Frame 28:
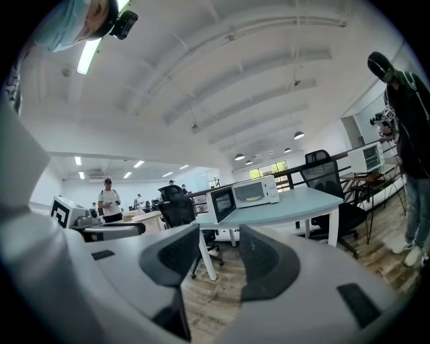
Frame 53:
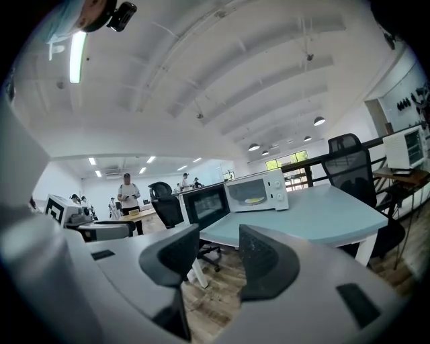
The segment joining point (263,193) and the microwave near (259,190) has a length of 0.04 meters.
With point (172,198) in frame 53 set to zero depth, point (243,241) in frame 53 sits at -0.78 meters.
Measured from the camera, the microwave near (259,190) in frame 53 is 0.67 meters away.
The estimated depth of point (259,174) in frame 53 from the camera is 0.63 meters.
